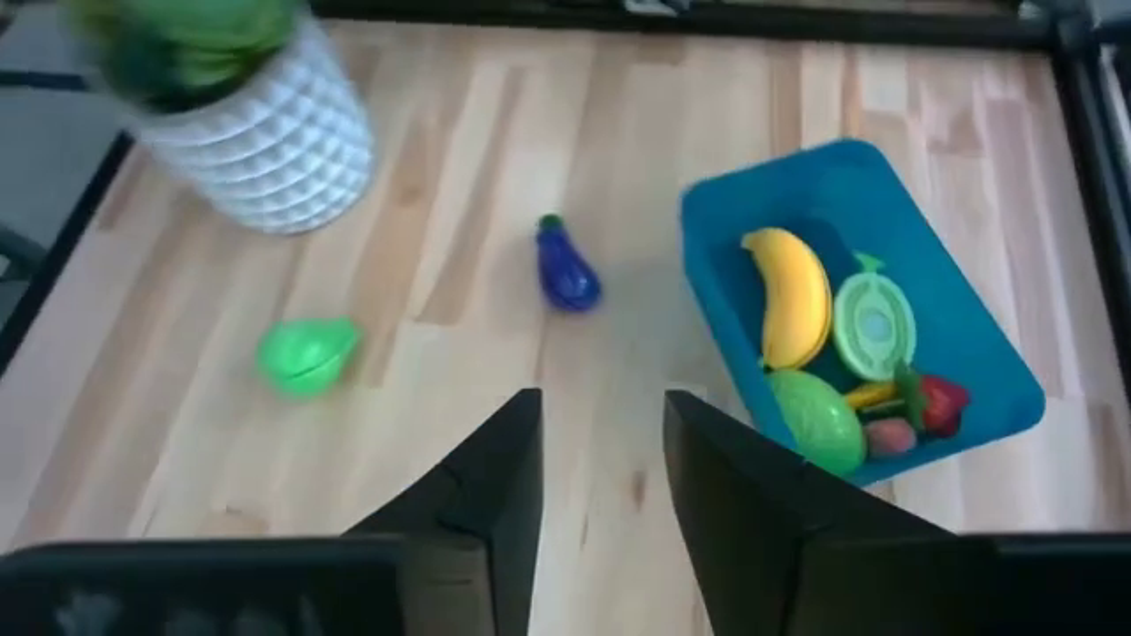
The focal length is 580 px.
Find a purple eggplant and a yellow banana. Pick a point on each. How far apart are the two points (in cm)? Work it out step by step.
Purple eggplant: at (566, 265), depth ~ 36.7 cm
Yellow banana: at (790, 295), depth ~ 34.6 cm
Difference across the image ~ 13.6 cm
Depth difference = 36.7 - 34.6 = 2.1 cm
Straight-line distance = sqrt(difference across the image**2 + depth difference**2) = sqrt(13.6**2 + 2.1**2) = 13.8 cm
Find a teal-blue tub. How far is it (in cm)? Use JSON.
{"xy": [990, 361], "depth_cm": 29.9}
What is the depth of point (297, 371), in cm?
34.3
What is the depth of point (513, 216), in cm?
42.0
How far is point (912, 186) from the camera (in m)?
0.405
